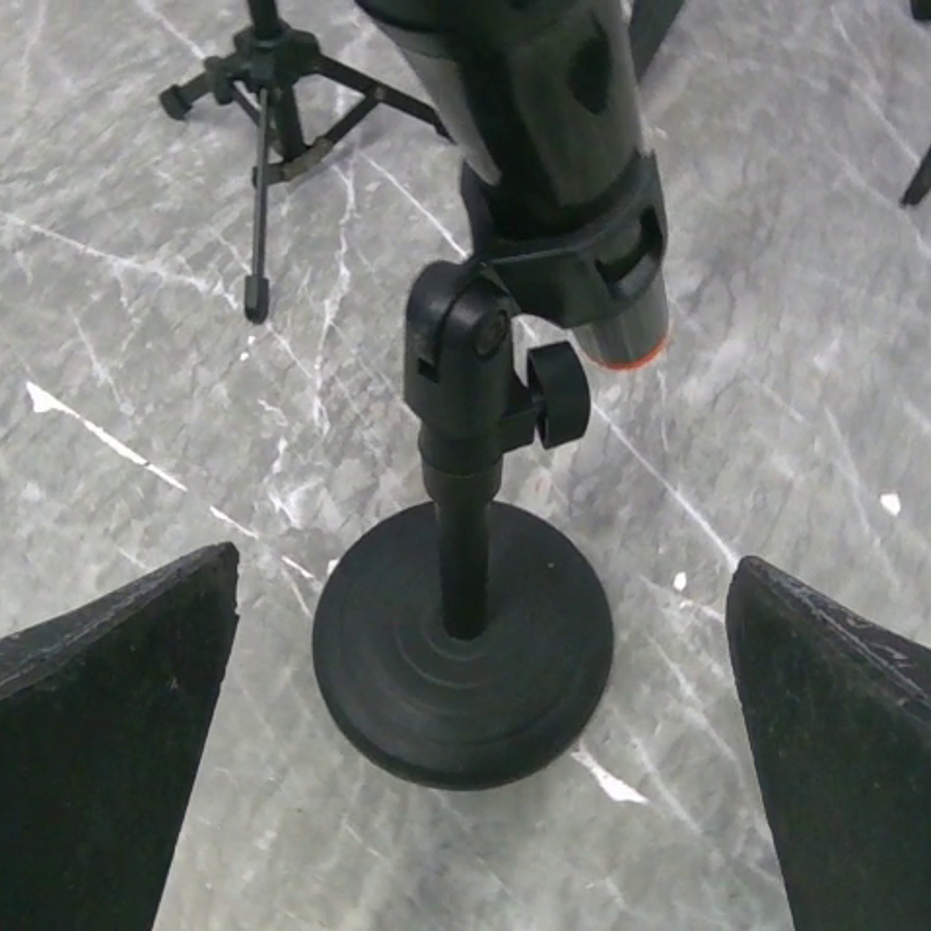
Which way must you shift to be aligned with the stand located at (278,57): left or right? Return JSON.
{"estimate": "left"}
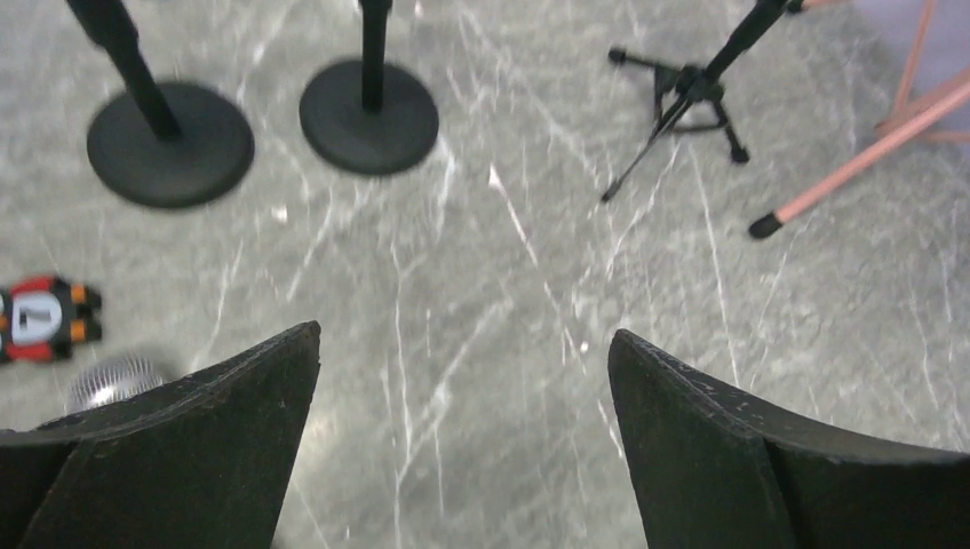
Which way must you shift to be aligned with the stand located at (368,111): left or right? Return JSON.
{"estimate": "left"}
